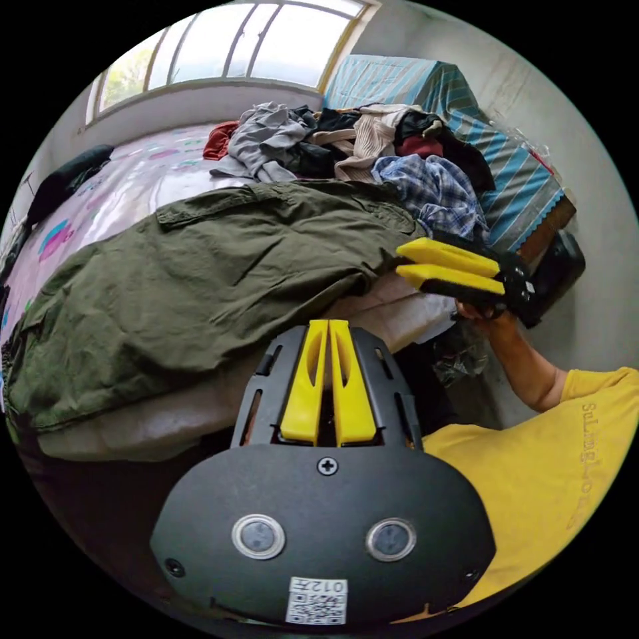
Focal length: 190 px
Estimate the distance between the camera and the blue plaid shirt near (x=436, y=190). Answer in cm. No need to be exact. Spell it out.
forty-four centimetres

Could you estimate how far the green pants near (x=199, y=266) is from the camera, in cm? No need to be exact. Spell it out.
twenty centimetres

Estimate the distance between the camera and point (x=459, y=227). Answer in cm. No need to be exact. Spell it out.
forty-three centimetres

